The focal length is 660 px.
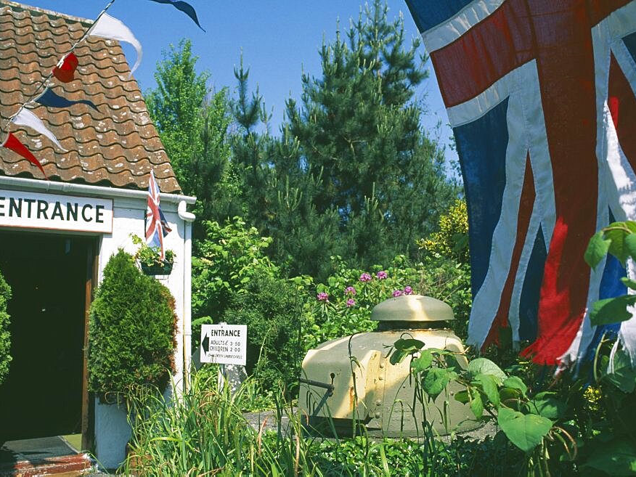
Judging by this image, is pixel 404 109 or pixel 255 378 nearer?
pixel 255 378

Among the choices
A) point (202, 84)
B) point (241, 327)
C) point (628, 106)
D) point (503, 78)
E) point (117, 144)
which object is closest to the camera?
point (628, 106)

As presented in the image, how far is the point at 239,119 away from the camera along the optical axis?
574 inches

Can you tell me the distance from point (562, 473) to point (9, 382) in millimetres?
10759

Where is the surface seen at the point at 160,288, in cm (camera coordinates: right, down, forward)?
(-167, 53, 699)

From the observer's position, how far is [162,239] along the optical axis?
6.90 m

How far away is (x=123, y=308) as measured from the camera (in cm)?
665

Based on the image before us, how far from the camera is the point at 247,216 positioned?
13.2 m

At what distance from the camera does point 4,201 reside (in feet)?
21.5

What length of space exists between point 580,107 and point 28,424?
935 cm

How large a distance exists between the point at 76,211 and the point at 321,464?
14.5ft

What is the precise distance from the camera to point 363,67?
15363 mm

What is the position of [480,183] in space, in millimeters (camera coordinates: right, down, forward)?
(663, -225, 2718)

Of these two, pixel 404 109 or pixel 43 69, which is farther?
pixel 404 109

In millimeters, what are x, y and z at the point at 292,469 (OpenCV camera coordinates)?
(-122, 1094, 3145)

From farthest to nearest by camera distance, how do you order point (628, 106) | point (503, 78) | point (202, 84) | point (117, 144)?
1. point (202, 84)
2. point (117, 144)
3. point (503, 78)
4. point (628, 106)

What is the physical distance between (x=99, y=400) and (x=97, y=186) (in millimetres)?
2238

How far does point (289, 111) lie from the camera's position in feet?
49.2

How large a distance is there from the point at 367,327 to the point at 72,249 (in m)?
4.58

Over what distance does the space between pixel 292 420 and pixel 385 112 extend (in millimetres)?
12459

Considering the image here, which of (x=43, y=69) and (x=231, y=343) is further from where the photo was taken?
(x=43, y=69)

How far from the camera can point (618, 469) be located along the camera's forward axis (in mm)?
1802

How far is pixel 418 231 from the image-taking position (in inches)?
586
